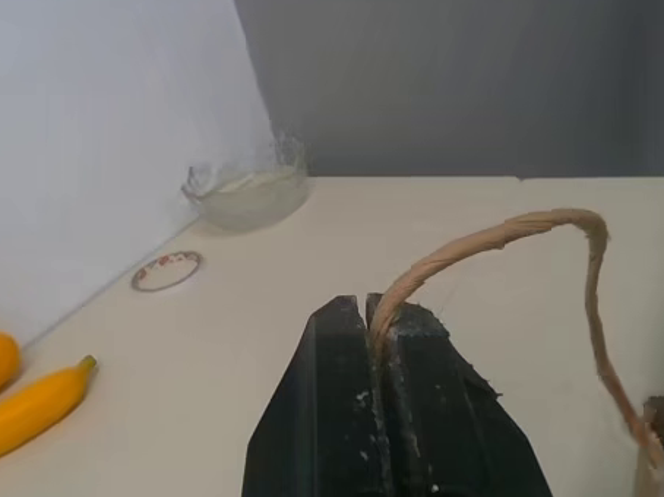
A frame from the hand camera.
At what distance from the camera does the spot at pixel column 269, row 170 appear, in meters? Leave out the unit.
0.806

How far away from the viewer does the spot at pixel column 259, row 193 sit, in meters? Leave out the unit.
0.688

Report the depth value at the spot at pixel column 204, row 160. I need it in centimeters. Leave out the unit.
76.8

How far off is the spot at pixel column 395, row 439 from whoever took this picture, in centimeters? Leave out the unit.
6.5

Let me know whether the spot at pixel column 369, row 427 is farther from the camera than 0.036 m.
yes

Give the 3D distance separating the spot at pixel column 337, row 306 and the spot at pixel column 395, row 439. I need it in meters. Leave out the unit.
0.025

